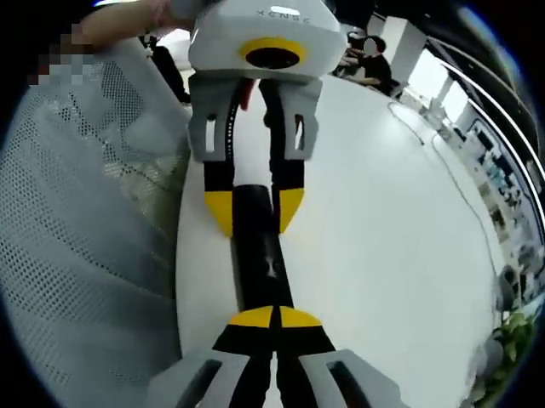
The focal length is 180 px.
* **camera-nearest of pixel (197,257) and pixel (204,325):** pixel (204,325)
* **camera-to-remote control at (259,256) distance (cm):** 14.2
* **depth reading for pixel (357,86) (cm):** 58.5
